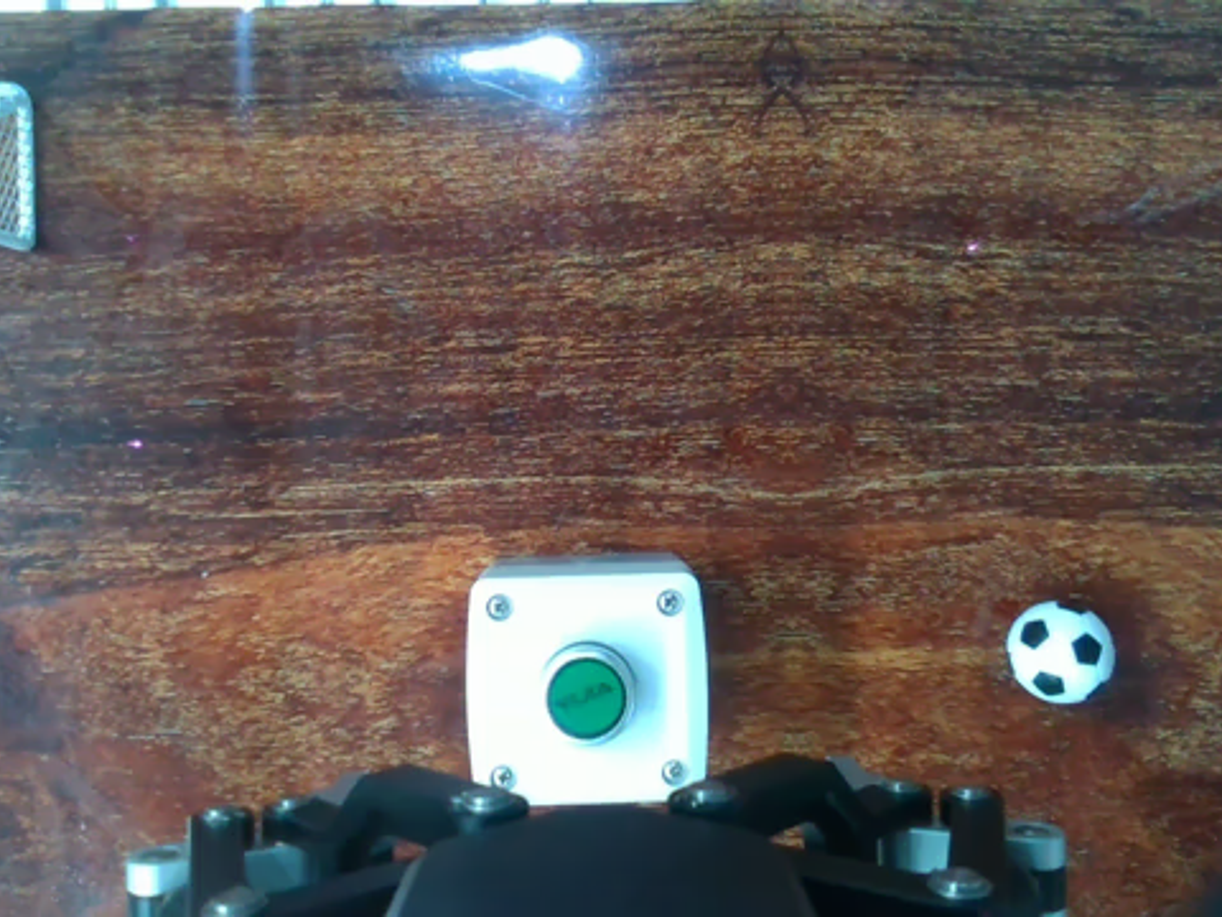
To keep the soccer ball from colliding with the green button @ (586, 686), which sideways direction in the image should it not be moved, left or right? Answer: left
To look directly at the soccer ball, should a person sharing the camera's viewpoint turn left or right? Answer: right
